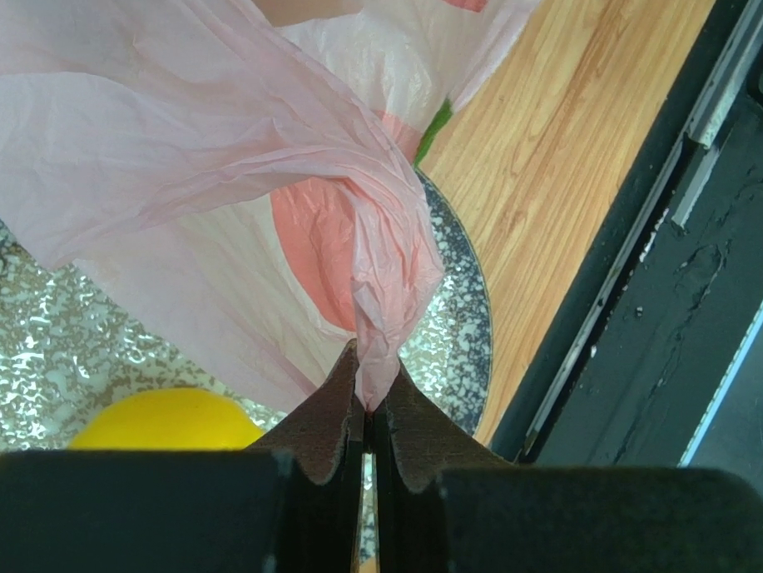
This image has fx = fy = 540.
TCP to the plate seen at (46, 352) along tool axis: 5.9cm.
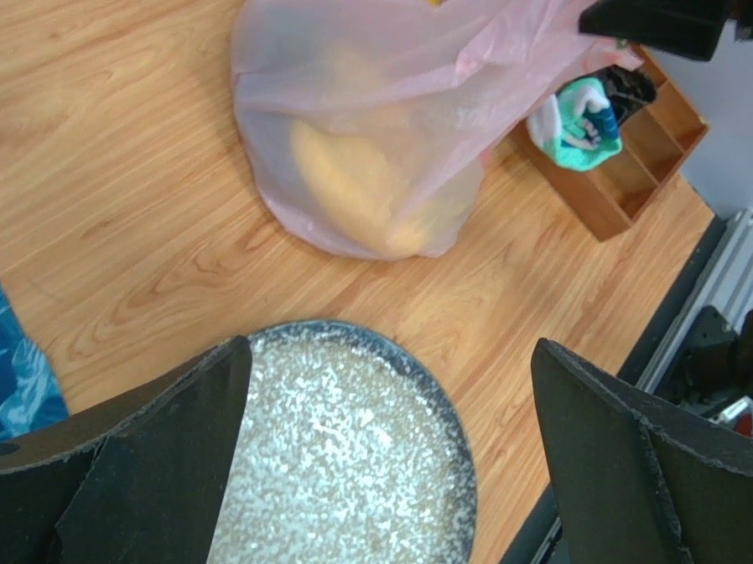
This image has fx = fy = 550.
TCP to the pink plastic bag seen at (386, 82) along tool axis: 28.2cm.
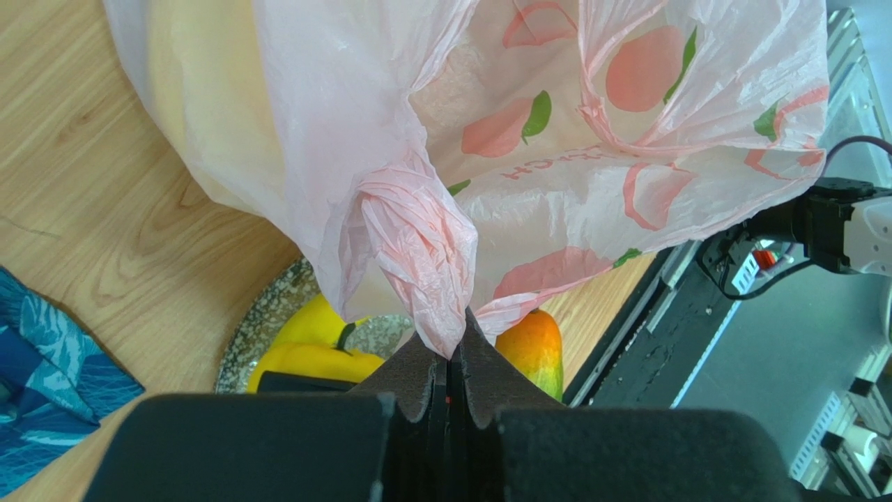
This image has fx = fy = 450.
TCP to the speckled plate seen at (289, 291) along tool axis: 9.8cm.
